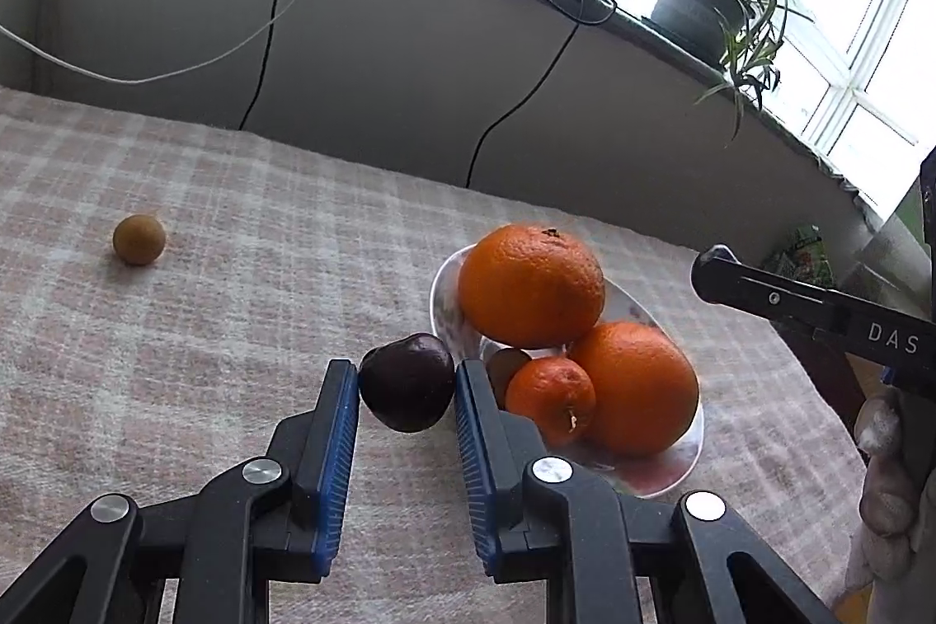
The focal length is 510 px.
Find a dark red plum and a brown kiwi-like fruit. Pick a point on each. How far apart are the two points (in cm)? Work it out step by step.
Dark red plum: pixel (407, 381), depth: about 11.1 cm
Brown kiwi-like fruit: pixel (139, 240), depth: about 22.3 cm
Gap across the image: about 13.4 cm
Depth gap = 22.3 - 11.1 = 11.2 cm
Total distance = sqrt(gap across the image^2 + depth gap^2) = sqrt(13.4^2 + 11.2^2) = 17.5 cm
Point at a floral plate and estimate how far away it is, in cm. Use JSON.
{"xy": [445, 283], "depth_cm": 26.1}
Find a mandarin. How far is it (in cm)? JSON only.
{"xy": [550, 399], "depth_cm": 19.7}
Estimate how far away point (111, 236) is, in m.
0.23
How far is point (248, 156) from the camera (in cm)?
33.3
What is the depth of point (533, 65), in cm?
49.0
